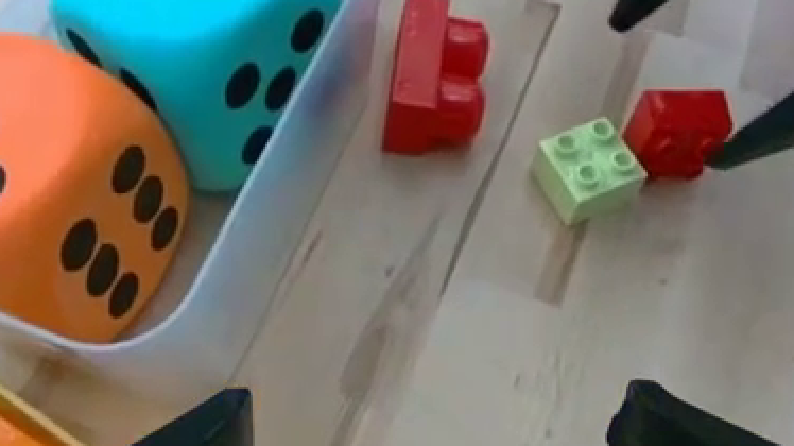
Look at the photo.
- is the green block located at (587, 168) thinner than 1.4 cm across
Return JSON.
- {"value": false}
